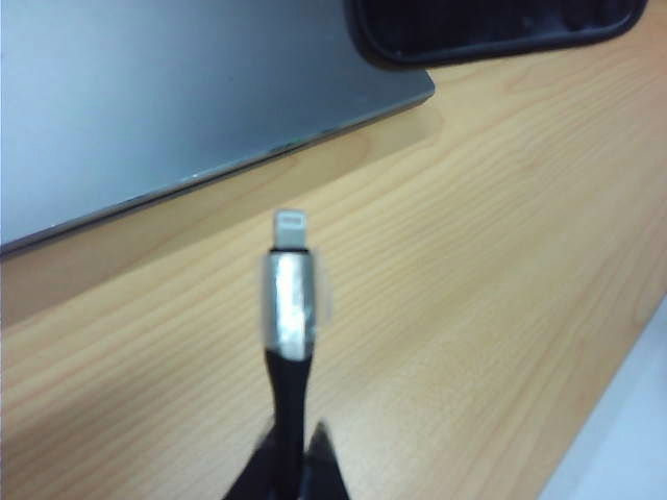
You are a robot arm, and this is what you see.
Q: I want to know the distance between the gripper fingertips and the black phone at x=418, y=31. Tell me briefly.
A: My estimate: 93 millimeters.
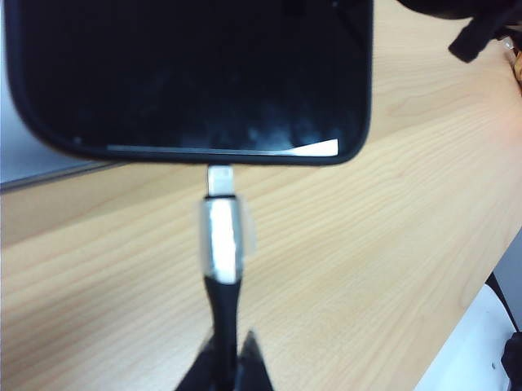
Q: I want to know the distance between the gripper fingertips and the black phone. Tell me briefly.
A: My estimate: 65 millimeters.
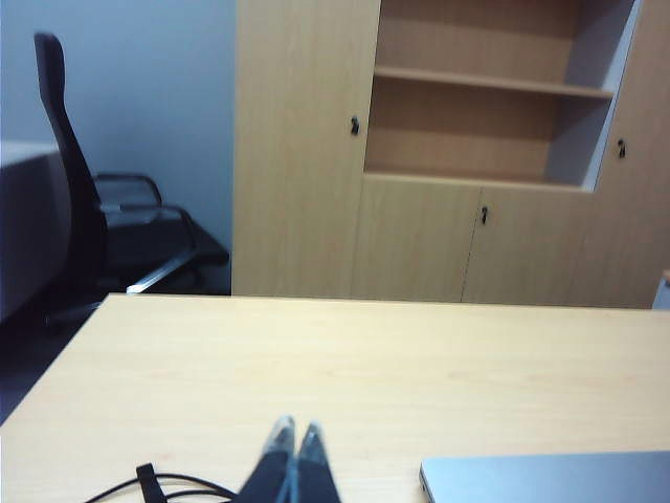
Q: I want to know the distance between the gripper fingertips and the laptop. Tell me briefly.
A: My estimate: 447 millimeters.
